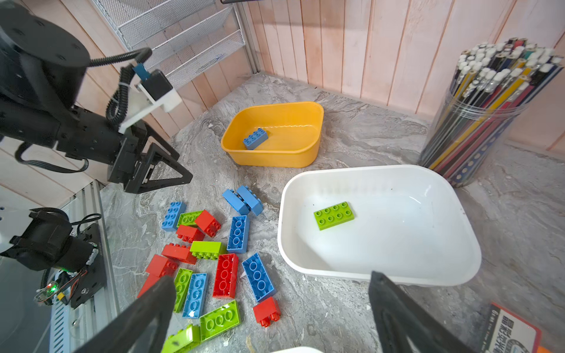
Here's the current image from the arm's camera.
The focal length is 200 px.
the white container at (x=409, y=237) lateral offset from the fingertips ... Right: 223 mm
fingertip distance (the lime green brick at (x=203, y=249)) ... 311 mm
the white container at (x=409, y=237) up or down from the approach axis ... Down
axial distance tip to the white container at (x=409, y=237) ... 169 mm
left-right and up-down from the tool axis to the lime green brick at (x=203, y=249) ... Left: 119 mm; down: 197 mm
